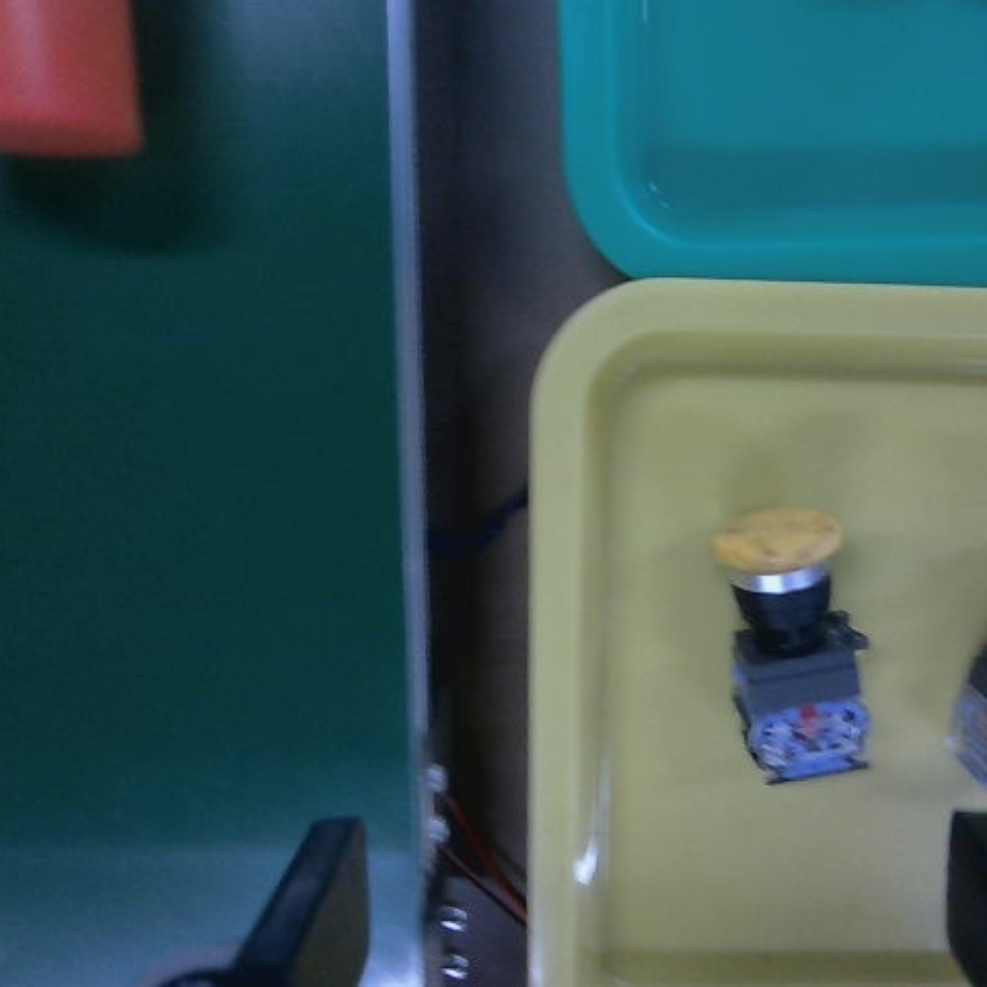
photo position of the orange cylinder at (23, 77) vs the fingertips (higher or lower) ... higher
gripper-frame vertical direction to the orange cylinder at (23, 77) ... up
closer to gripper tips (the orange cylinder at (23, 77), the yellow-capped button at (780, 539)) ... yellow-capped button
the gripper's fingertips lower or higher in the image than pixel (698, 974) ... higher
